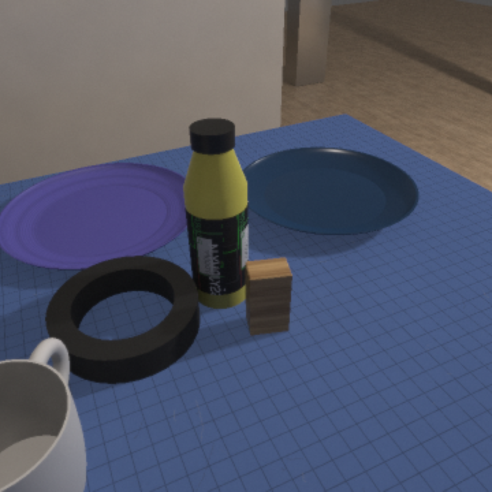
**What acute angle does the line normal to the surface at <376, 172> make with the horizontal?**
67°

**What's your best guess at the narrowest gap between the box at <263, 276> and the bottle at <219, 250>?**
1.5 cm

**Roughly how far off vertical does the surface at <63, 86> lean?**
0°

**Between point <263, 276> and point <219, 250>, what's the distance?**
4.0 cm

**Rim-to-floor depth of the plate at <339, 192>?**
1.3 cm

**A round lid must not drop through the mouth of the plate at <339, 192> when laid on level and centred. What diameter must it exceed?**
18.3 cm

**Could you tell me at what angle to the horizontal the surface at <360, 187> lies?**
0°

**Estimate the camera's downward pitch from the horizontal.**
36°

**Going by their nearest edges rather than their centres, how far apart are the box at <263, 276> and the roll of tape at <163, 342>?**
3.6 cm

